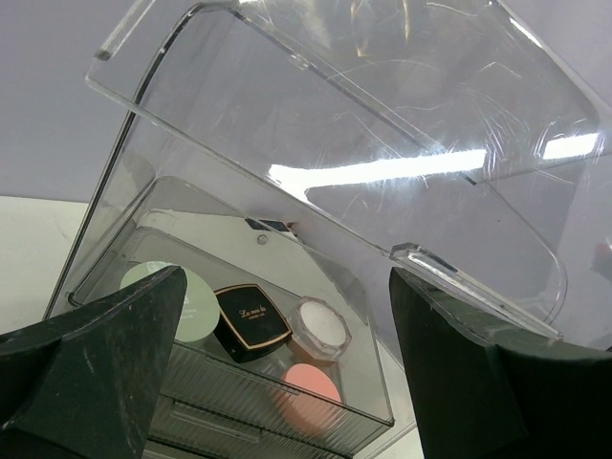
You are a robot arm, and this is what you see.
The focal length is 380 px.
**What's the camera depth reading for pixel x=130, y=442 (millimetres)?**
104 mm

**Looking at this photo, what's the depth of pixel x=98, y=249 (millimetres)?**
246 mm

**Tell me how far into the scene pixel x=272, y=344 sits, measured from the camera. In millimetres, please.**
318 mm

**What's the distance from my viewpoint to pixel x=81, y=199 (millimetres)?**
501 mm

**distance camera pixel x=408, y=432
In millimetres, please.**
524 mm

